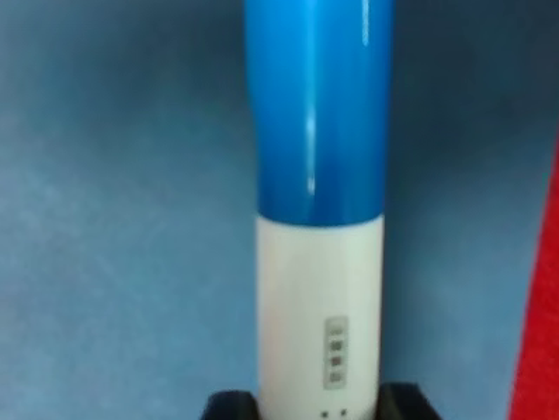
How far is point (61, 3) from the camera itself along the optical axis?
145mm

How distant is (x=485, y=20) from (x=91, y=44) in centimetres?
7.0

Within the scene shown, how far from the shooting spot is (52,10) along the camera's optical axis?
0.14 metres

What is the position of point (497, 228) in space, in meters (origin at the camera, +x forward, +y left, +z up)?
(0.165, -0.042, -0.004)

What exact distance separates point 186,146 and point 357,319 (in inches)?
2.40

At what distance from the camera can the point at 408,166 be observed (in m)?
0.16

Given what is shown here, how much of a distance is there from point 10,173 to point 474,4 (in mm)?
88

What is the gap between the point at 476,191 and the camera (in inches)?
6.43

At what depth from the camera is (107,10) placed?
0.15 m

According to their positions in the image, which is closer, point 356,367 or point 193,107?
point 356,367

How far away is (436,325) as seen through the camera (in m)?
0.17

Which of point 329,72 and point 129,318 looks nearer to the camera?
point 329,72

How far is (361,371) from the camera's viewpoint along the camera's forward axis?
0.346ft

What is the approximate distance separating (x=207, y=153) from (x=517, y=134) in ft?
0.19

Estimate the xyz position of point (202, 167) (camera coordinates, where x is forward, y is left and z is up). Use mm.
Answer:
(153, 14, 8)

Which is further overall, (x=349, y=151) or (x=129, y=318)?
(x=129, y=318)

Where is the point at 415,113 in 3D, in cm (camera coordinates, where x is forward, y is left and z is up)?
(15.9, -2.5, 1.8)

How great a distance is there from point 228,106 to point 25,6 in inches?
1.46

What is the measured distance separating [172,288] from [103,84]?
0.04 metres

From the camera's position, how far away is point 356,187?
9.9cm

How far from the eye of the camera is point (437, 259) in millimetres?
164
